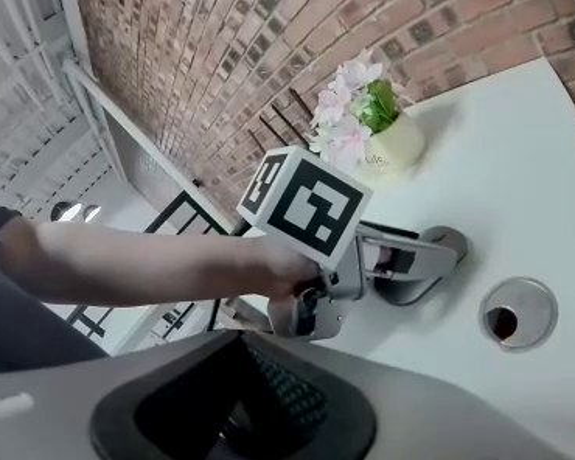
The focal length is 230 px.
* **depth difference (the spot at column 296, row 104 farther than the spot at column 254, row 45) (millimetres):** 131
* **the spot at column 52, row 202–the spot at column 353, row 226 distance (millimetres):** 4864
* **viewer distance to the spot at column 162, row 30 (millimetres):** 732
* **depth to the spot at column 95, row 188 (millimetres):** 3202
* **the spot at column 353, row 226 camera range (millimetres):** 166
* **closer to camera (the spot at column 378, row 204 vs the spot at column 52, row 202):** spot at column 378, row 204
* **real distance the spot at column 378, row 204 to the spot at column 162, row 30 (millimetres):** 1137
* **Euclidean the spot at column 296, row 104–the spot at column 254, row 45 (millimetres):** 248
